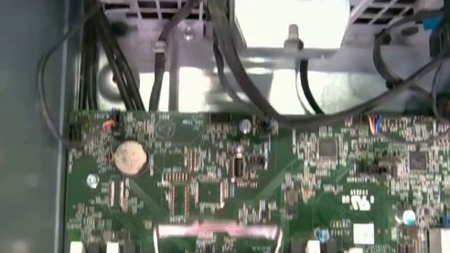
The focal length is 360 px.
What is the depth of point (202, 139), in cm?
22.8
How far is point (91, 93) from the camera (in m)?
0.243
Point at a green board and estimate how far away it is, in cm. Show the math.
Pixel: (215, 190)
Opposite edges: (66, 238), (427, 243)
Span in the image = √((427 − 66)² + (243 − 238)²) = 361 px
Physical span ≈ 22.4 cm
Depth = focal length × physical span ÷ span in the image = 360 × 22.4 ÷ 361 = 22.3 cm
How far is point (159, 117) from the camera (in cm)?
22.9
